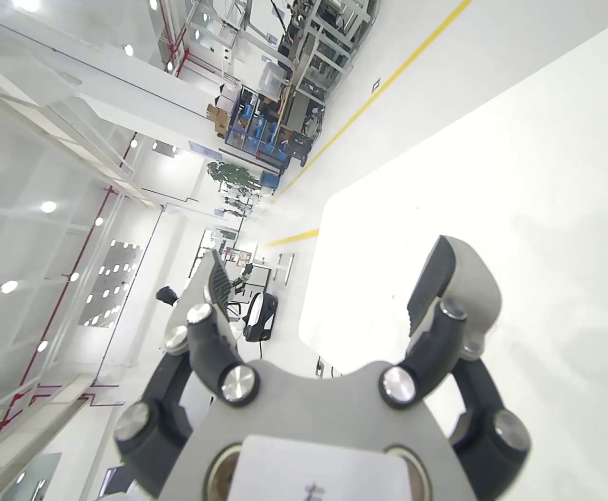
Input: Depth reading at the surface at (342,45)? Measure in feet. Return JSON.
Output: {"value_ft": 11.4}
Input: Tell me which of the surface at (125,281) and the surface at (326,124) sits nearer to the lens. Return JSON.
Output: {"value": "surface at (326,124)"}
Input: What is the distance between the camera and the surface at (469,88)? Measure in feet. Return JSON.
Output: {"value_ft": 4.2}
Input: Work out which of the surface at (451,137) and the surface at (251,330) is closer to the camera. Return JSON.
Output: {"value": "surface at (451,137)"}
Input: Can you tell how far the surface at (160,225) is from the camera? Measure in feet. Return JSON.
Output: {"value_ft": 21.4}
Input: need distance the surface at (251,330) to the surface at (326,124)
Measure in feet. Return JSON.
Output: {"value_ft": 11.6}
